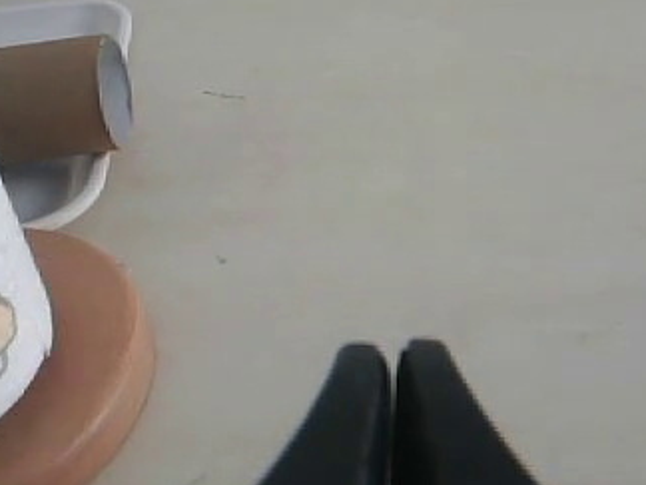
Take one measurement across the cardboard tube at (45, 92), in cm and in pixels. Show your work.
Real span ≈ 4.9 cm
Edge pixels: (38, 43), (55, 158)
Span in pixels = √((55 − 38)² + (158 − 43)²) = 116 px
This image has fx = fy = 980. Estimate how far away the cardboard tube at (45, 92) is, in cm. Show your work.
Distance from the camera = focal length × real span / span in pixels = 980 × 4.9 / 116 = 41.4 cm
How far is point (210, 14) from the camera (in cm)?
54.0
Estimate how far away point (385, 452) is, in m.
0.093
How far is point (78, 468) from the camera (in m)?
0.291
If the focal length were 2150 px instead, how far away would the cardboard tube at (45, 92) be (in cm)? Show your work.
Distance from the camera = focal length × real span / span in pixels = 2150 × 4.9 / 116 = 90.8 cm
